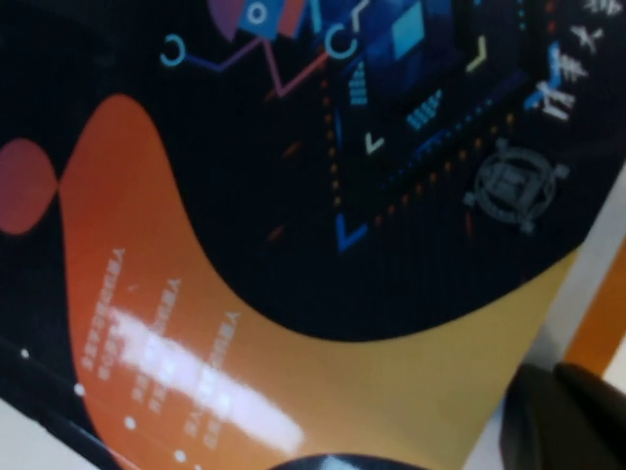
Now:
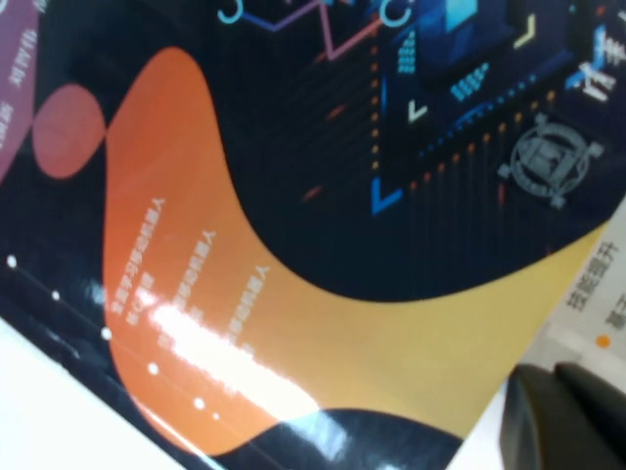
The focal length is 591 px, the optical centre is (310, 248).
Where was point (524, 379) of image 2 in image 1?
on the gripper
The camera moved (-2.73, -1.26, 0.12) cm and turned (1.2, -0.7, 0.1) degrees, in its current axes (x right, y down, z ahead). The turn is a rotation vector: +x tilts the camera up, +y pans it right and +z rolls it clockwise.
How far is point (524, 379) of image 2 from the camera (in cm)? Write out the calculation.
In image 1: it moves with the camera, so can't triangulate
Depth by eye ≈ 10.7 cm
